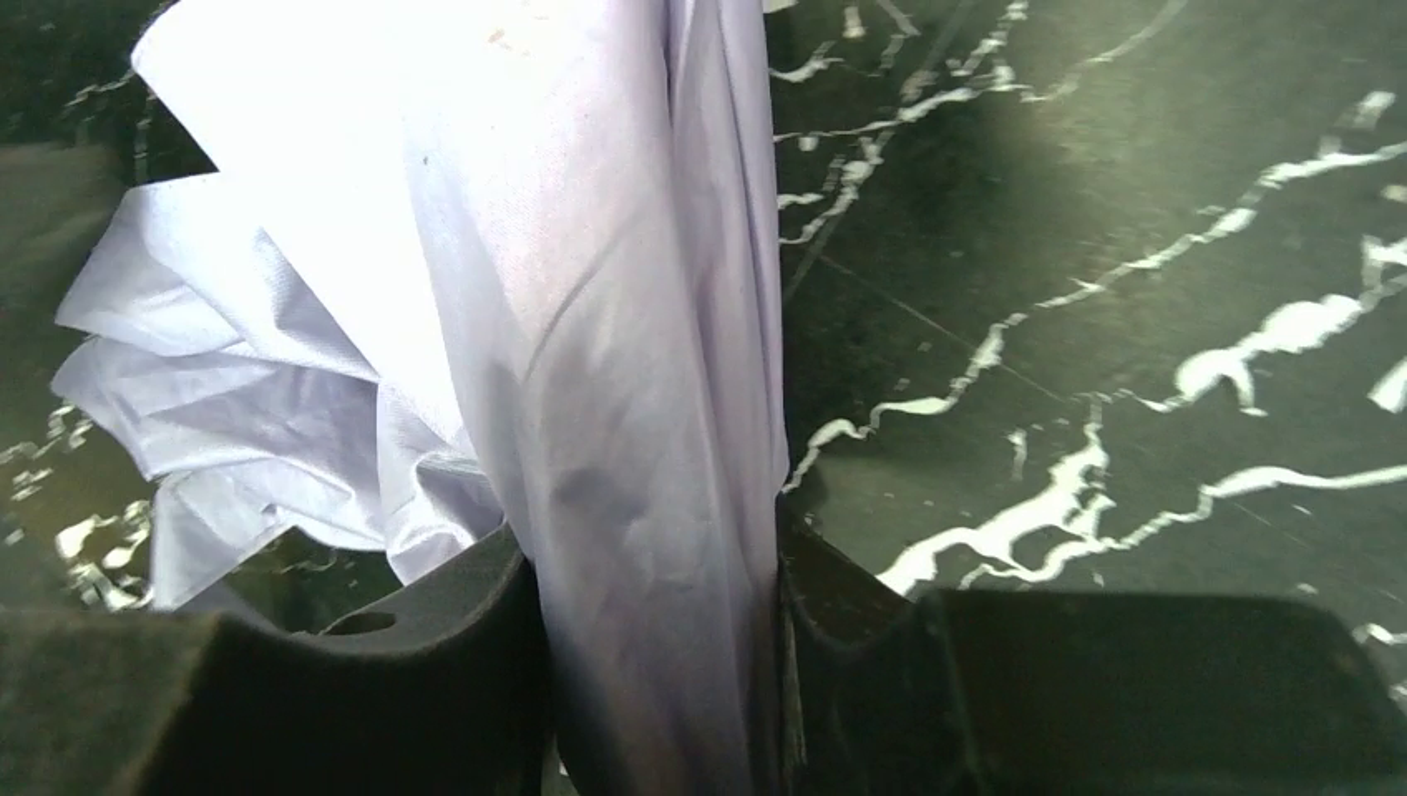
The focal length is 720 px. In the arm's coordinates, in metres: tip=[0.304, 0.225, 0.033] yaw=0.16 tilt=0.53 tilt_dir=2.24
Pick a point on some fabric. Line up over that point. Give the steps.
Fabric: pixel (500, 120)
Where the gripper would land: (695, 444)
Error right in the image ~ -0.003 m
Error up in the image ~ 0.072 m
Image right, in the arm's axes = (cos(yaw), sin(yaw)) = (cos(0.16), sin(0.16)) = (0.987, 0.159)
Image up, in the arm's axes = (-sin(yaw), cos(yaw)) = (-0.159, 0.987)
Move = error right * image right + error up * image up = -0.003 * (0.987, 0.159) + 0.072 * (-0.159, 0.987) = (-0.014, 0.071) m
New position = tip + move = (0.304, 0.225) + (-0.014, 0.071) = (0.290, 0.296) m
Length of the move = sqrt((-0.014)**2 + 0.071**2) = 0.072 m
Lined up before the move (within 0.02 m)? 0.072 >= 0.02, so no
